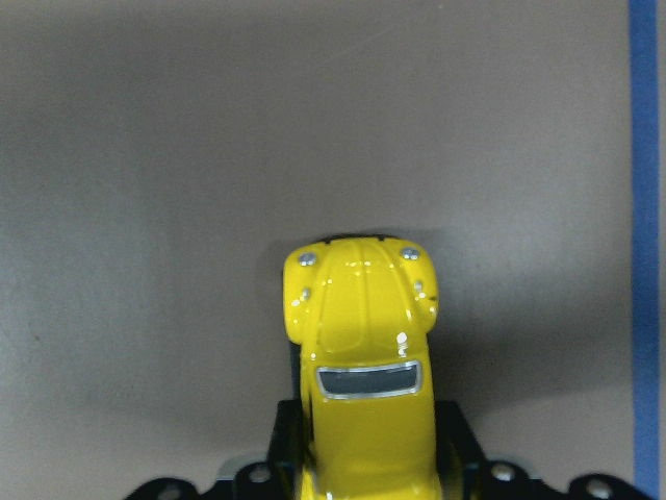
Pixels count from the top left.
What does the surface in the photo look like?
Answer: It is a plain, smooth grey surface with a blue stripe along the right side.
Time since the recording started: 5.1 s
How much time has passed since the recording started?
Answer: 5.1 seconds
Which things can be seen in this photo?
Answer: A yellow toy car, a grey surface with a blue stripe, and the black fingers of a gripper are in view.
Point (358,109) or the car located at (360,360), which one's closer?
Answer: the car located at (360,360)
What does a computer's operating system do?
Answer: It manages the computer's hardware and lets other programs run on it.
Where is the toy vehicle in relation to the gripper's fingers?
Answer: Between the gripper's fingers
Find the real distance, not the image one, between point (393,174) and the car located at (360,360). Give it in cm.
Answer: 6.6 centimeters
